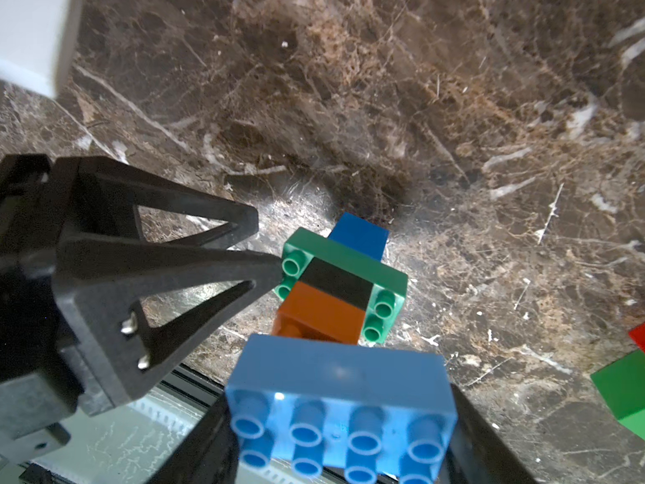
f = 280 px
* **the surface at [296, 316] camera range (centimetres):** 10.4
* **farther item, the surface at [453, 372] vs the surface at [35, 408]:** surface at [453, 372]
* **closer: the surface at [244, 67] or the surface at [114, 171]:** surface at [114, 171]
* **the surface at [391, 219] distance from lens (centimetres):** 17.9
* **the surface at [437, 182] camera depth (centimetres):** 16.2
* **the surface at [391, 219] to the surface at [453, 372] dist (centimetres):** 13.6
